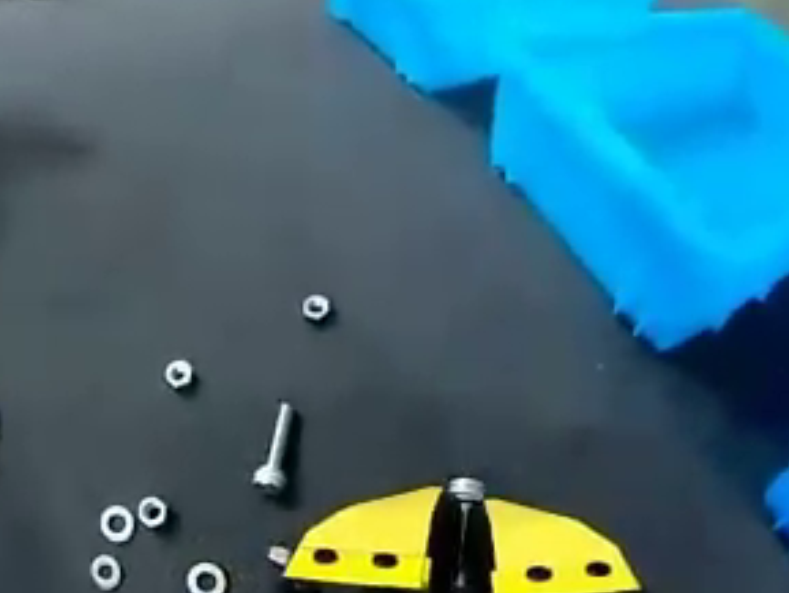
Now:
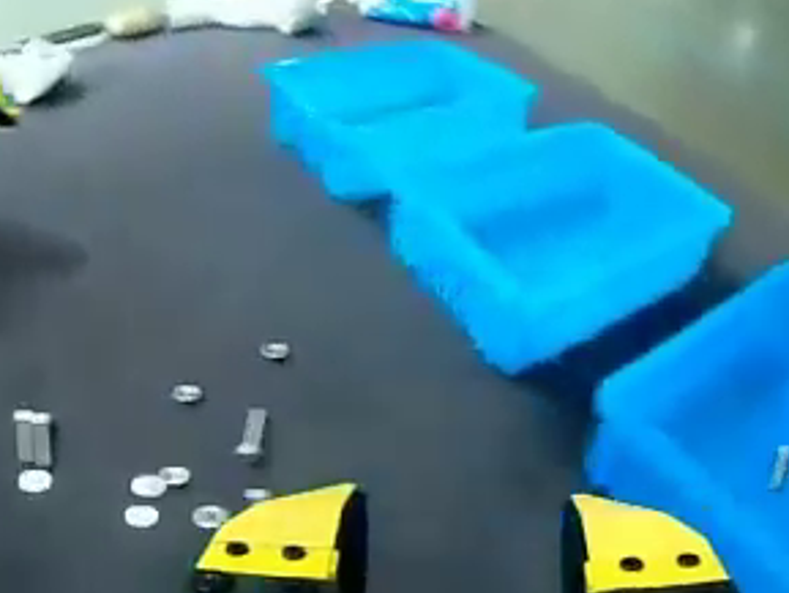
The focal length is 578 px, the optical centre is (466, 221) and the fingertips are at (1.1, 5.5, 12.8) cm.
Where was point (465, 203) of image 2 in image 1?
[601, 94]
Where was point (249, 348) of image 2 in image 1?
[284, 300]
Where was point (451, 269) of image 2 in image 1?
[591, 184]
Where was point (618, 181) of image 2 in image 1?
[783, 86]
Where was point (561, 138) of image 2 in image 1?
[703, 24]
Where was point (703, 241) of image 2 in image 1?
out of view
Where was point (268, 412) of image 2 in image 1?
[298, 408]
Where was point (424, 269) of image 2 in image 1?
[535, 187]
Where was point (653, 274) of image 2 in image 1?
out of view
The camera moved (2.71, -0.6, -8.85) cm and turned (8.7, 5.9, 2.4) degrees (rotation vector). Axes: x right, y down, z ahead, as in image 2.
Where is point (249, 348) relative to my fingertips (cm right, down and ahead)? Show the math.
In image 1: (284, 300)
Lens distortion: too large to triangulate
Estimated depth ≈ 24.6 cm
Right of the camera ≈ -9.9 cm
Down from the camera ≈ 5.8 cm
Offset = (right, down, depth) − fingertips = (-9.9, 5.8, 24.6) − (1.1, 5.5, 12.8) = (-11.0, 0.3, 11.8) cm
Between the fingers? no
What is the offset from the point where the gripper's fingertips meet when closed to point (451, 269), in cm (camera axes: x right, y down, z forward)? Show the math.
In image 1: (591, 184)
Lens distortion: small
Without the rotation = (591, 184) rotated by (-8.7, -5.9, -2.4) degrees = (530, 268)
Parallax in x = 530 − 451 = 79 px
Pixels from centre = 530 − 466 = 64 px
Depth = (focal length × move right − pixels from centre × move ahead) ÷ parallax = (578 × 2.71 − 64 × (-8.85)) ÷ 79 = (1566.38 − (-566.4)) ÷ 79 = 2132.78 ÷ 79 = 27.0 cm
Right of the camera = (x − centre x) × depth ÷ focal length = (451 − 466) × 27.0 ÷ 578 = -0.7 cm
Down from the camera = (y − centre y) × depth ÷ focal length = (269 − 221) × 27.0 ÷ 578 = 2.2 cm
Offset = (right, down, depth) − fingertips = (-0.7, 2.2, 27.0) − (1.1, 5.5, 12.8) = (-1.8, -3.3, 14.2) cm
Between the fingers? no
